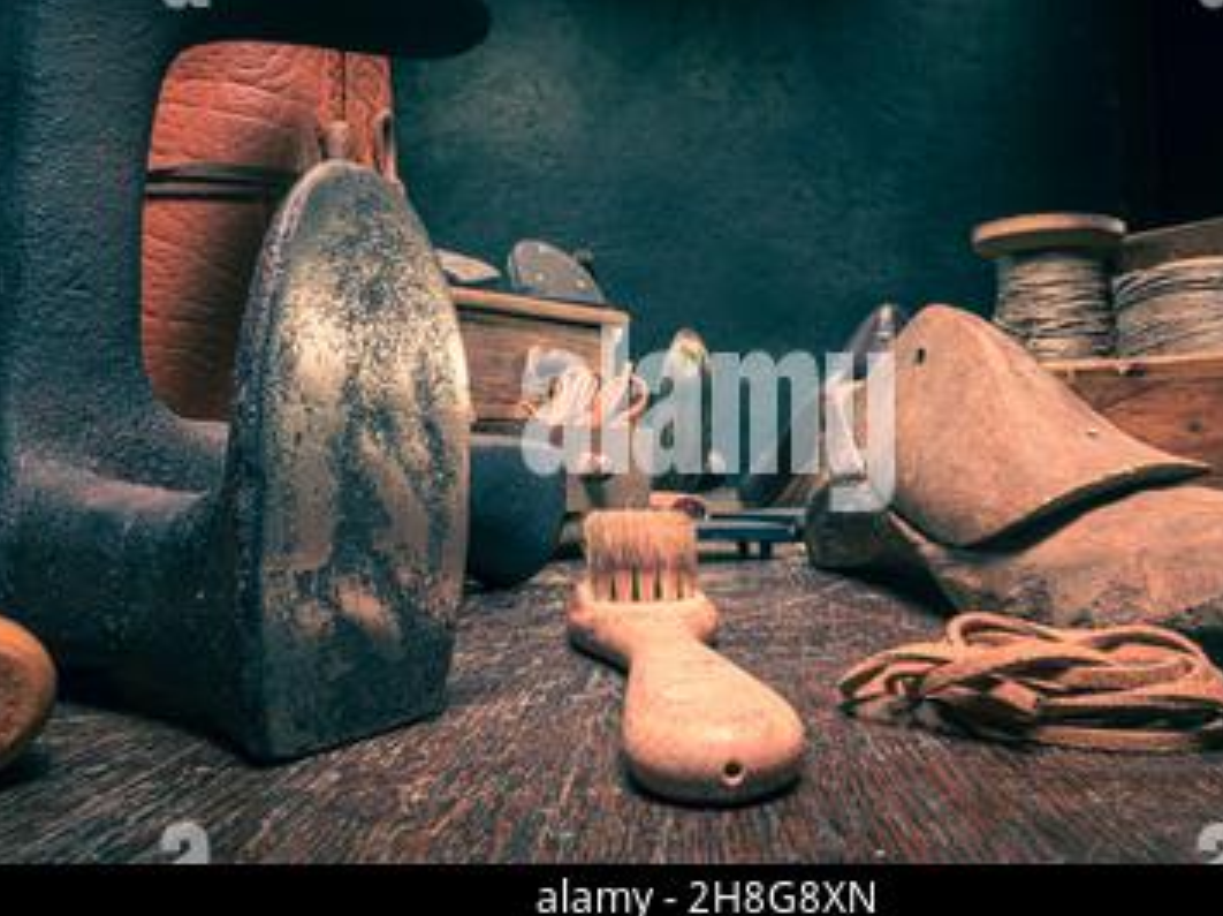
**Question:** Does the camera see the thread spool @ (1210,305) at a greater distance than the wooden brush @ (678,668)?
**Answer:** yes

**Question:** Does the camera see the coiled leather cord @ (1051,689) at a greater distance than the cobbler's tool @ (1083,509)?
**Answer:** no

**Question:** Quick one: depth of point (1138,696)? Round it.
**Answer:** 32 cm

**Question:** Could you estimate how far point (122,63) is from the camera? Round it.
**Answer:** 39 cm

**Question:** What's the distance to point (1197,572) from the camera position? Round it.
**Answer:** 38 cm

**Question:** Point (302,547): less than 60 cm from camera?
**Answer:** yes

